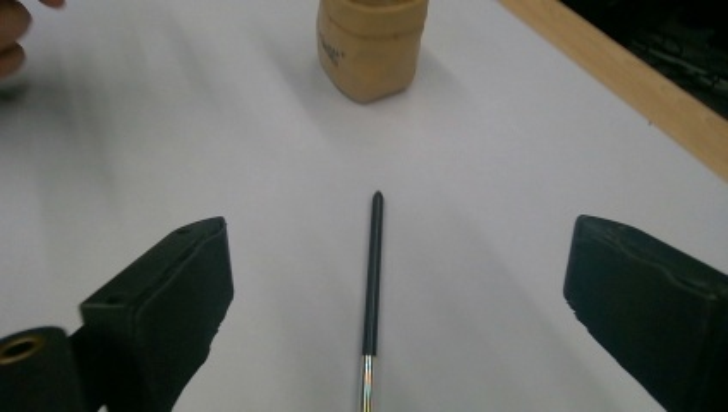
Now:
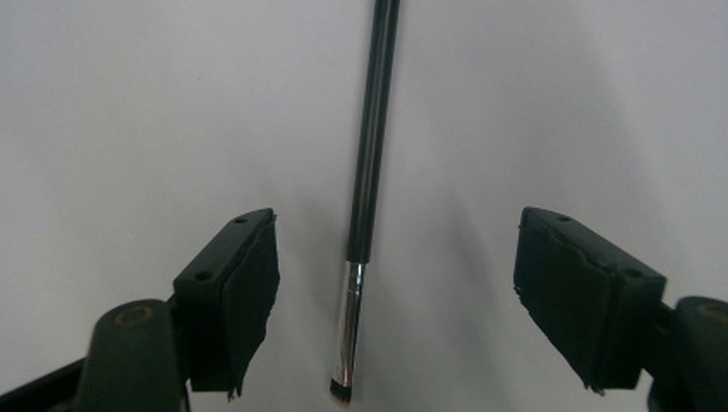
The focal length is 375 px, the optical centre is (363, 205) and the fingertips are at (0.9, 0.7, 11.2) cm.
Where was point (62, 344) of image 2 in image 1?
out of view
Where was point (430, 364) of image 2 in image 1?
out of view
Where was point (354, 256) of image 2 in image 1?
[366, 350]
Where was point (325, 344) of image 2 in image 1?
out of view
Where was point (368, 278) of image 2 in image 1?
[377, 370]
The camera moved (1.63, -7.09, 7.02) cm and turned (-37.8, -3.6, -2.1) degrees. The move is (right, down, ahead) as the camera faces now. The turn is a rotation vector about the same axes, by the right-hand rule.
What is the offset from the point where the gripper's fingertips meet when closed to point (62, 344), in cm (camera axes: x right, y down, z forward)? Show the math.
In image 1: out of view, so can't triangulate
Depth by eye ≈ 12.3 cm
Right of the camera = (x - centre x) * depth / focal length = (62 - 363) * 12.3 / 375 = -9.9 cm
Down from the camera = (y - centre y) * depth / focal length = (344 - 205) * 12.3 / 375 = 4.6 cm
Offset = (right, down, depth) - fingertips = (-9.9, 4.6, 12.3) - (0.9, 0.7, 11.2) = (-10.8, 3.9, 1.1) cm
If I closed now, would that point be between the fingertips? no
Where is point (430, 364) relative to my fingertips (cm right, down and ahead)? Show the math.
In image 1: out of view, so can't triangulate
Depth by eye ≈ 12.6 cm
Right of the camera = (x - centre x) * depth / focal length = (430 - 363) * 12.6 / 375 = 2.3 cm
Down from the camera = (y - centre y) * depth / focal length = (364 - 205) * 12.6 / 375 = 5.3 cm
Offset = (right, down, depth) - fingertips = (2.3, 5.3, 12.6) - (0.9, 0.7, 11.2) = (1.4, 4.6, 1.4) cm
If I closed now, would that point be between the fingertips? no
